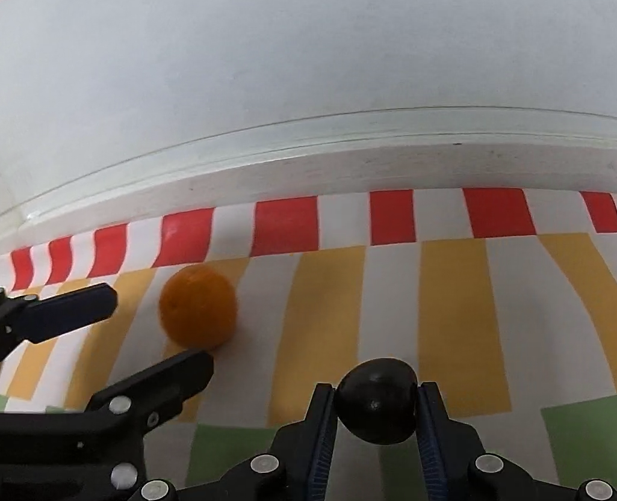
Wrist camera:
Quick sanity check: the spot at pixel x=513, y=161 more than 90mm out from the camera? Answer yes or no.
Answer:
yes
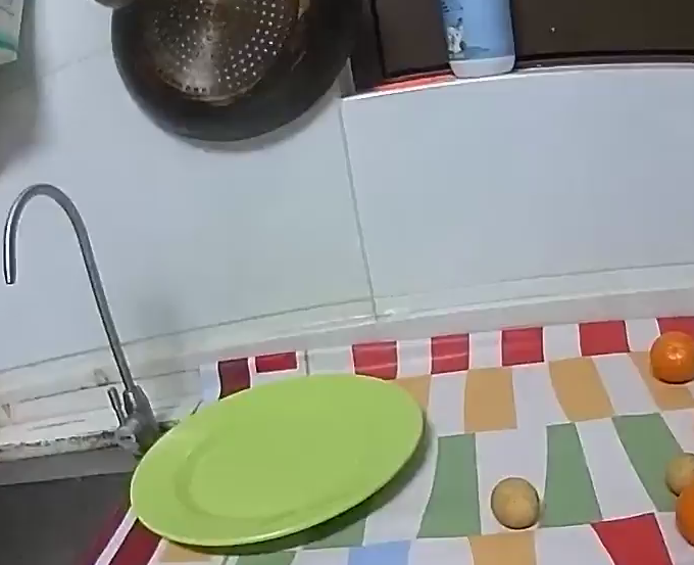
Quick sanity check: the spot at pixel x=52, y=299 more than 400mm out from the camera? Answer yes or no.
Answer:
yes
